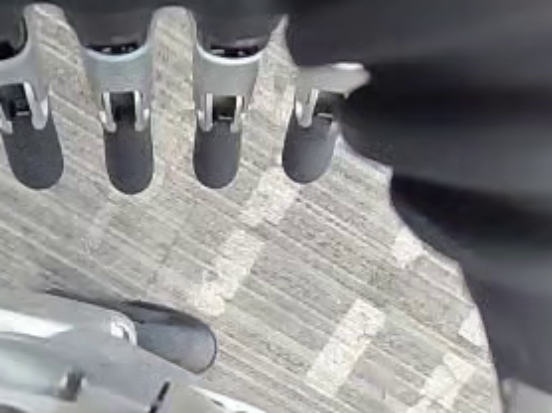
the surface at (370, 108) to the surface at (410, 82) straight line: 0.3 inches
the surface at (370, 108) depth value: 2.9 inches
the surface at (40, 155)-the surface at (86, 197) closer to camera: the surface at (40, 155)
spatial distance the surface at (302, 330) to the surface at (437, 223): 23.4 inches
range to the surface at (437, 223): 2.9 inches
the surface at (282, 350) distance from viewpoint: 25.6 inches
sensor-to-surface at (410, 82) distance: 2.7 inches
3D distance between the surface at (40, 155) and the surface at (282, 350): 20.1 inches
